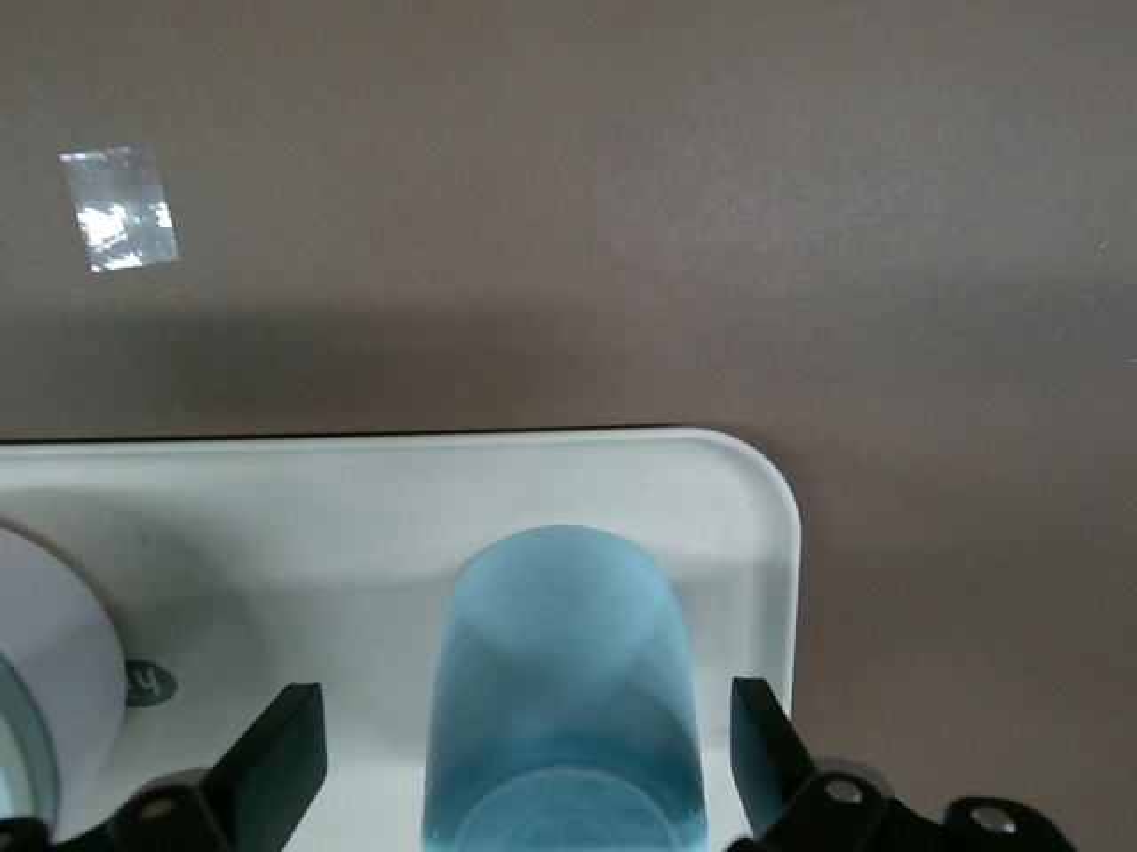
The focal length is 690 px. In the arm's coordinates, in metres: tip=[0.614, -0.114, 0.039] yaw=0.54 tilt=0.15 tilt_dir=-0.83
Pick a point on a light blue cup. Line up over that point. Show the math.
Light blue cup: pixel (562, 717)
Where the gripper would land: (530, 693)
Offset right in the image ≈ 0.008 m
Offset up in the image ≈ 0.016 m (measured in the arm's xy plane; from this camera angle, the point appears below the landing spot)
Image right, in the arm's axes = (cos(yaw), sin(yaw)) = (cos(0.54), sin(0.54)) = (0.858, 0.514)
Image up, in the arm's axes = (-sin(yaw), cos(yaw)) = (-0.514, 0.858)
Move = offset right · image right + offset up · image up = 0.008 · (0.858, 0.514) + 0.016 · (-0.514, 0.858) = (-0.001, 0.018) m
Goal = tip + move = (0.614, -0.114) + (-0.001, 0.018) = (0.613, -0.096) m
Distance to move = √((-0.001)² + 0.018²) = 0.018 m
Lined up before moving (within 0.02 m)? 0.018 < 0.02, so yes
